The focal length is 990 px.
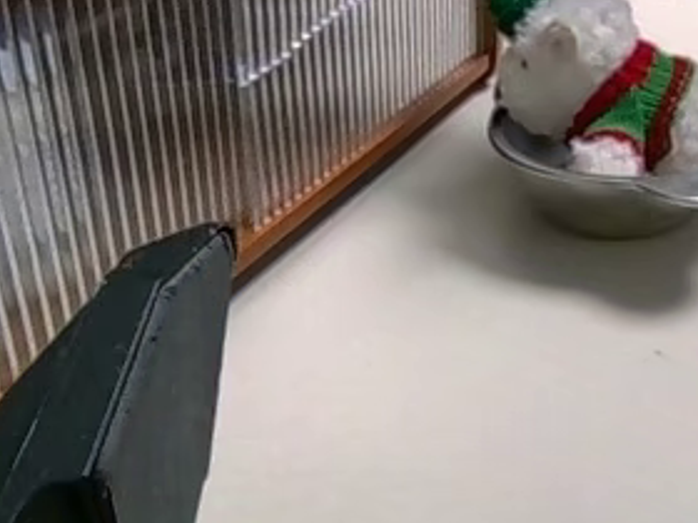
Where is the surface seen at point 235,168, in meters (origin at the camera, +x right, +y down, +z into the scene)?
(-0.043, -0.036, 0.381)

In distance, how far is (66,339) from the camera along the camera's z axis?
8.2cm

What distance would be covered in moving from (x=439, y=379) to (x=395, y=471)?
0.157ft

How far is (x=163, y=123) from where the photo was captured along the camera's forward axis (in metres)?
0.340

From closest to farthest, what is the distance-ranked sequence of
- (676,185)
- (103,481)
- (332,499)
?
(103,481) → (332,499) → (676,185)

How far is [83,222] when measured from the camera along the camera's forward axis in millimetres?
319

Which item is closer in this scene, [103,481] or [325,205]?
[103,481]

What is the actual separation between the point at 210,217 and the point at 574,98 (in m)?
0.162

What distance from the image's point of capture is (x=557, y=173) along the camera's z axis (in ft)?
1.285

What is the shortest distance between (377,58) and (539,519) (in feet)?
0.830

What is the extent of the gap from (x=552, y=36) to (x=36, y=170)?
0.215 metres

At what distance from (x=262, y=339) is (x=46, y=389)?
278 mm

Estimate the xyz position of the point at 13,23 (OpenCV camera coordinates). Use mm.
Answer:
(-92, -66, 278)

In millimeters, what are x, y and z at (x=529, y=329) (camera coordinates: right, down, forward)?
(67, 25, 357)

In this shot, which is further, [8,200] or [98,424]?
[8,200]

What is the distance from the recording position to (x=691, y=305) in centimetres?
36.8

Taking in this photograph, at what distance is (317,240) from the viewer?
0.419 meters

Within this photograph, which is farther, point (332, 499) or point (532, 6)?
point (532, 6)

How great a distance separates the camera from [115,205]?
1.079 ft

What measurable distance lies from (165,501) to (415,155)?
16.38 inches

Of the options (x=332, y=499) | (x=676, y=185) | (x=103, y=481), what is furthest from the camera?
(x=676, y=185)

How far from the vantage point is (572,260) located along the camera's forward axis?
0.398m

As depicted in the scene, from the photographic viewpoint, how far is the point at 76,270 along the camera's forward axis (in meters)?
0.320
